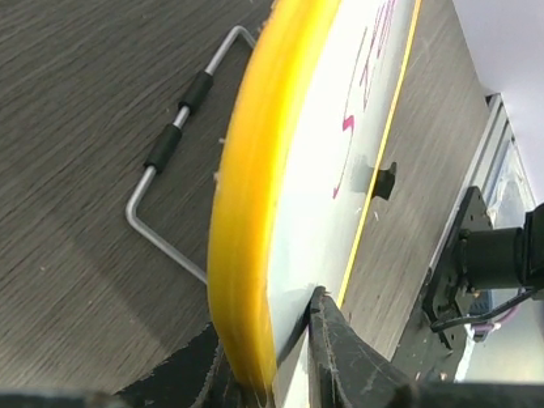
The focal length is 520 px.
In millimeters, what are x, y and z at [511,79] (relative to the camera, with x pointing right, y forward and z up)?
(332, 710, 172)

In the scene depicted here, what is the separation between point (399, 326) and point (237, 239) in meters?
0.40

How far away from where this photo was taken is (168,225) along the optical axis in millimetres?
264

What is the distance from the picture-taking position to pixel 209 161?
11.50 inches

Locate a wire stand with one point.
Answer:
(171,144)

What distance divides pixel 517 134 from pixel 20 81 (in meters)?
0.72

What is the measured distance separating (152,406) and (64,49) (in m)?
0.21

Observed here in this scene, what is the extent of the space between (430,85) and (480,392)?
562 mm

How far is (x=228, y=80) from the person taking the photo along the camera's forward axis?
1.028 feet

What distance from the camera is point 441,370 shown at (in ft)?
1.57

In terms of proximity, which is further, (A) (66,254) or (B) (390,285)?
(B) (390,285)

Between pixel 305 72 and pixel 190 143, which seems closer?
pixel 305 72

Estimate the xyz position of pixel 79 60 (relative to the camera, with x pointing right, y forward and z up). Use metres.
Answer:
(-0.088, 0.240, 0.065)

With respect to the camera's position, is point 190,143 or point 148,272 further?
point 190,143

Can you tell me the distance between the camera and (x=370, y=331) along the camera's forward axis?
0.40m

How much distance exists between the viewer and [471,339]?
549 millimetres

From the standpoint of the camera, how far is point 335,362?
0.09 metres

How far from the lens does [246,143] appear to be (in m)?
0.06
